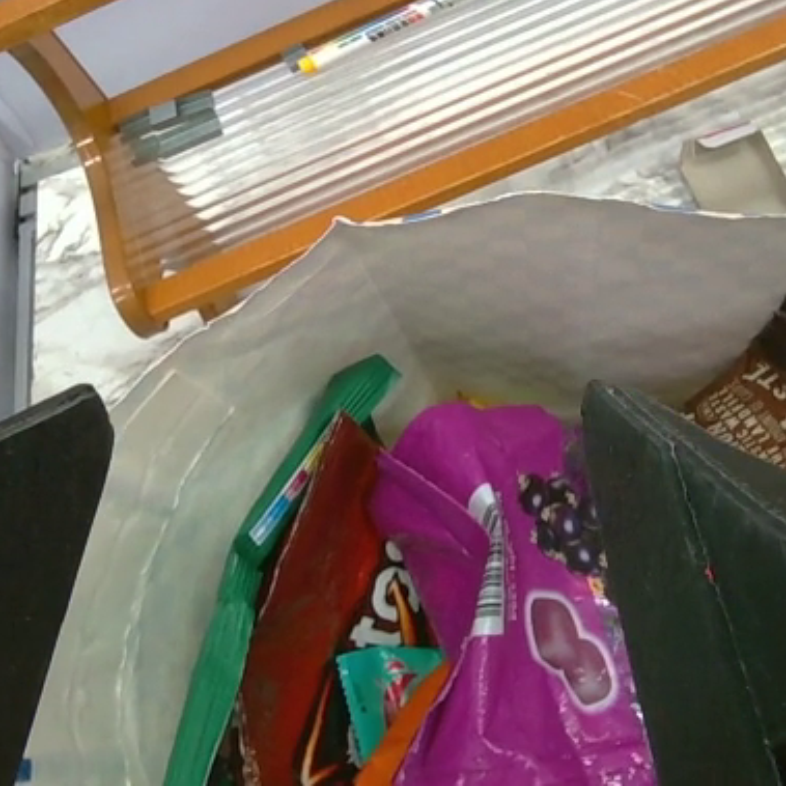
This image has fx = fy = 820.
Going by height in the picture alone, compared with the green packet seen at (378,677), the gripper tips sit higher.
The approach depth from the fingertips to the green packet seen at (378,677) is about 8 mm.
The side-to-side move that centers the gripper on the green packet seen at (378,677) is 5 mm right.
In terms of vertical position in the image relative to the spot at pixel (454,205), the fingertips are further down.
